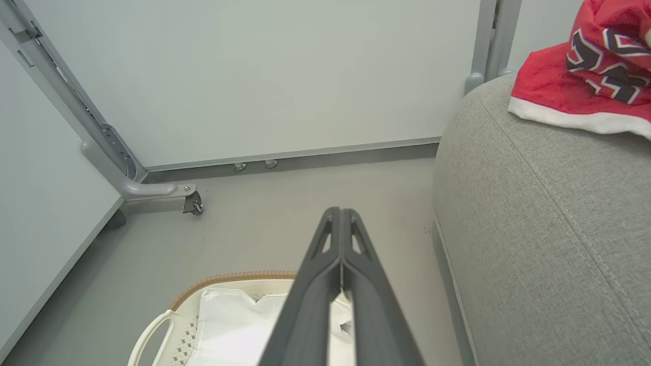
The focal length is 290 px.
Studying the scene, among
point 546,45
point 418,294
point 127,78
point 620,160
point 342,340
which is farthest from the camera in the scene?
point 127,78

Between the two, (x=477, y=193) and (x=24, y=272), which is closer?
(x=477, y=193)

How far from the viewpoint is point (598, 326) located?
171 mm

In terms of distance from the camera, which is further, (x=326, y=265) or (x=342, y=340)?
(x=342, y=340)

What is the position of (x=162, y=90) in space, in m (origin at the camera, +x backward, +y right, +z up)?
(-0.721, -0.407, 0.232)

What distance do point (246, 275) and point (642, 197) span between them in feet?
1.481

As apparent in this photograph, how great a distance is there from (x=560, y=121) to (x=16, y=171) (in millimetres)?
880

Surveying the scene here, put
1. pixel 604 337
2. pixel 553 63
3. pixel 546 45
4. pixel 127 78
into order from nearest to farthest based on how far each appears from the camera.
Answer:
pixel 604 337 → pixel 553 63 → pixel 546 45 → pixel 127 78

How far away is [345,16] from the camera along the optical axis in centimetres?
59.0

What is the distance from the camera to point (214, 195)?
858 millimetres

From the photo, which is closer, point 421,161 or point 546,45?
point 546,45

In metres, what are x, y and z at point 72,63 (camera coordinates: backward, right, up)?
(-0.688, -0.616, 0.292)

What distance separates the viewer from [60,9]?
0.608m

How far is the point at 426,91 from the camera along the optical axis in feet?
2.224

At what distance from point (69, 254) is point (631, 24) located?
0.964m

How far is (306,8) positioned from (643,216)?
61.0cm

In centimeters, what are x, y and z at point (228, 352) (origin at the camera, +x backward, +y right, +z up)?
(-44.2, -15.3, -26.8)

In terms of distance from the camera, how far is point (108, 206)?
2.435ft

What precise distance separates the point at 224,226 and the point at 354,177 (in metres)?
0.372

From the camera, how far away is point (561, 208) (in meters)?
0.224

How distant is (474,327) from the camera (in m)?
0.329

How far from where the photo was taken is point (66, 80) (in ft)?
2.278

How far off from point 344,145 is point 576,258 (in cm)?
62.8
